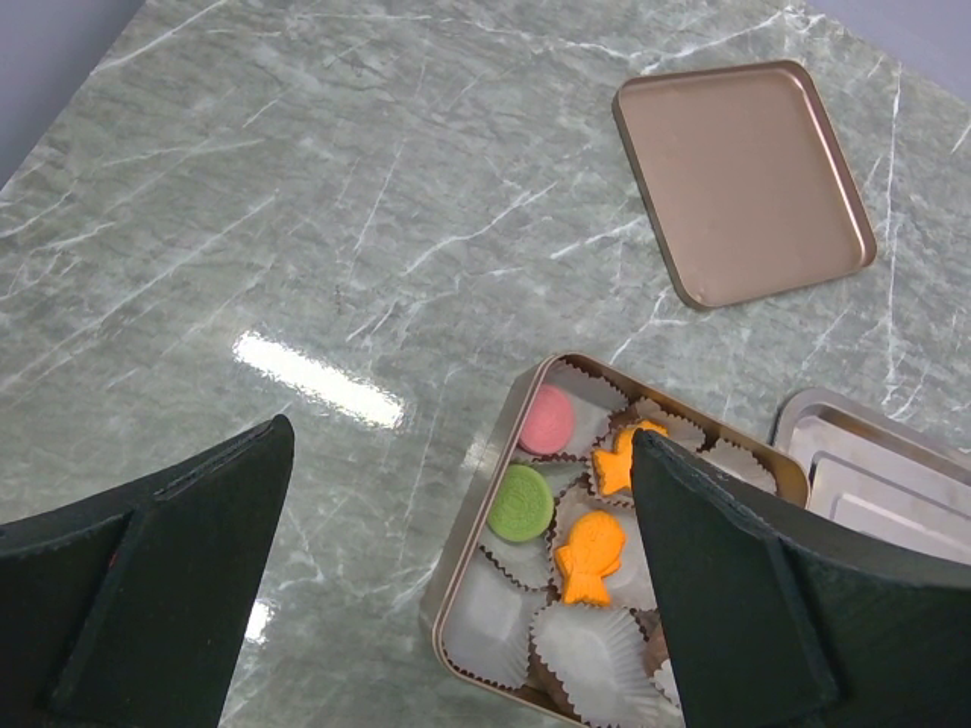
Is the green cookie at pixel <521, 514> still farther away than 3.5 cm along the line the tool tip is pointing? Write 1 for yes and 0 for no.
1
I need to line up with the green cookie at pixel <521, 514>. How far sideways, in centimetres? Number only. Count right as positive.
+2.7
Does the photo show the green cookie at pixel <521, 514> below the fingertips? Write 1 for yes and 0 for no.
1
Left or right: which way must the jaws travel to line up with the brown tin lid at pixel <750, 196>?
right
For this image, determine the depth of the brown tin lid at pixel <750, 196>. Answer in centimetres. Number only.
45.9
